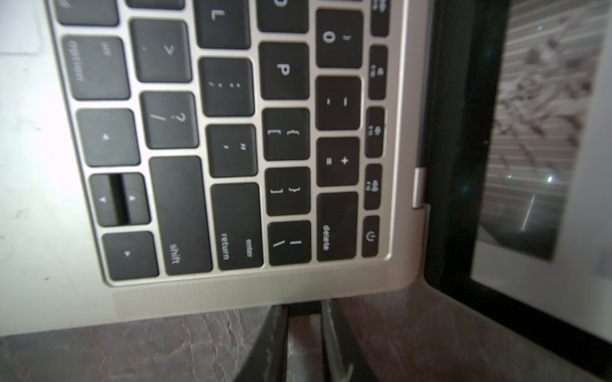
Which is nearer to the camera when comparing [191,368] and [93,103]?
[93,103]

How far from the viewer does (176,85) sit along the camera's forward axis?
2.66 inches

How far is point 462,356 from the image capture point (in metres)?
0.118

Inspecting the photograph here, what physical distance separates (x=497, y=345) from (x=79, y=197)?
205 millimetres

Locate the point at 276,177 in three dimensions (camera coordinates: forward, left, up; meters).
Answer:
(0.077, 0.009, 0.003)

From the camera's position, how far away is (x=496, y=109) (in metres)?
0.066

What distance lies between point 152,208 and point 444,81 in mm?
111

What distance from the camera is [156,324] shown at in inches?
3.57

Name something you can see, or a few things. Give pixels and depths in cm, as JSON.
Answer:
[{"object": "wireless mouse receiver", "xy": [303, 311], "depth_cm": 9.0}]

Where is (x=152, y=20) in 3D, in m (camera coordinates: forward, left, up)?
(0.064, 0.044, 0.046)

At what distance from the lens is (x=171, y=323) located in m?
0.092

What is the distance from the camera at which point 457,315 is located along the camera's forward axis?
0.367 feet

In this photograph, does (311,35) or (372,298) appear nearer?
(311,35)

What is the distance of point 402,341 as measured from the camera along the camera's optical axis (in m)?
0.110

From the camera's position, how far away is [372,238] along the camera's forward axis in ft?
0.284

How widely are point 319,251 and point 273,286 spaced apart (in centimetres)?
2.2

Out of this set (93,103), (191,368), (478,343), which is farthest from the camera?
(478,343)

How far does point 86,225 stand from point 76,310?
30mm
